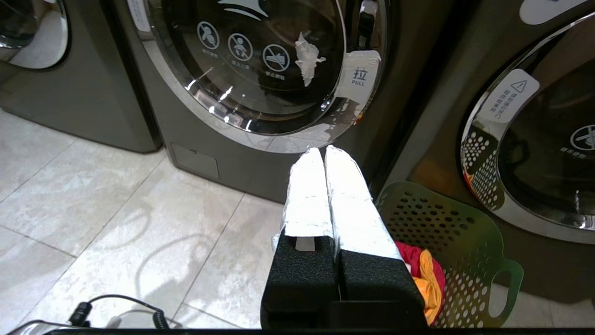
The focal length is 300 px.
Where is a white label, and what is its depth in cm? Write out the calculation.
Pixel: (517, 86)
Endpoints: (495, 87), (519, 109)
Span in the image = sqrt((519 - 495)**2 + (109 - 87)**2) = 33 px
Physical span ~ 5.6 cm
Depth = focal length * physical span / span in the image = 300 * 5.6 / 33 = 50.9 cm
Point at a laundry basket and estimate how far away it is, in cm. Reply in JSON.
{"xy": [433, 222], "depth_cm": 80.5}
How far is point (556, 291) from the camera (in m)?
0.868
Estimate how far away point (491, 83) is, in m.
0.514
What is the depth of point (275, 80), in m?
0.679
